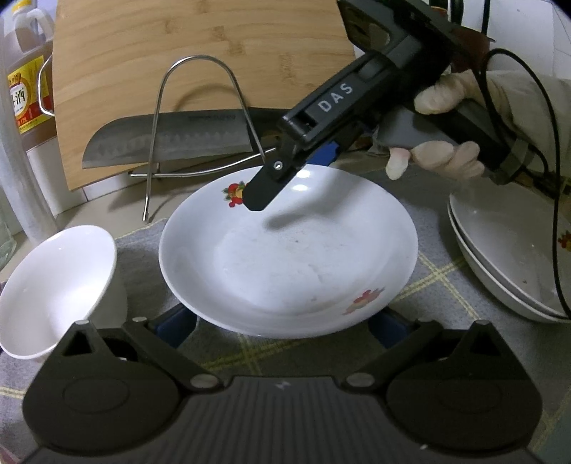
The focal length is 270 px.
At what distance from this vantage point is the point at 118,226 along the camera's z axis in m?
0.245

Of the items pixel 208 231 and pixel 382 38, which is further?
pixel 208 231

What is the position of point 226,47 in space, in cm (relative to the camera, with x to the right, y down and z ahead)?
(-5.8, -19.8, 21.9)

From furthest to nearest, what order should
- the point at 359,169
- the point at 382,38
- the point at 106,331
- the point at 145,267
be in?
the point at 359,169
the point at 145,267
the point at 382,38
the point at 106,331

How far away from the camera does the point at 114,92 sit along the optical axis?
19.3 cm

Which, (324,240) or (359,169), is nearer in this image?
(324,240)

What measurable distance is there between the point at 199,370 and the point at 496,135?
0.716ft

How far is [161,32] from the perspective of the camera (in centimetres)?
18.8

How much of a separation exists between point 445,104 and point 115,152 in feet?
0.904

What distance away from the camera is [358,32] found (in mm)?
158

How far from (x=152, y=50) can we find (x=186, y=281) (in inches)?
9.07

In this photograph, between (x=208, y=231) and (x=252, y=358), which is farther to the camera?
(x=208, y=231)

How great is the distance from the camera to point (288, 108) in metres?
0.262

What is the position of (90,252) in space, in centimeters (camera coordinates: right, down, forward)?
(-13.3, 0.9, 14.9)

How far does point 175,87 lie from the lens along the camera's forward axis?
216mm

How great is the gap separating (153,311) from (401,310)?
0.540 feet

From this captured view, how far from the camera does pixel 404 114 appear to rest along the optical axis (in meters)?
0.156

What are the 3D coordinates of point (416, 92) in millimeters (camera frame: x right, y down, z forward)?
(91, -100, 146)

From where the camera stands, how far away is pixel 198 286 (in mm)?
155

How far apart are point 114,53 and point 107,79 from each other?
31 millimetres

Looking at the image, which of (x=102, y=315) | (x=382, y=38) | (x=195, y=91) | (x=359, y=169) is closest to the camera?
(x=102, y=315)

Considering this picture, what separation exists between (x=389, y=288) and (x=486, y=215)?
0.186 metres

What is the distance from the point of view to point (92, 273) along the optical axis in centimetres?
15.5
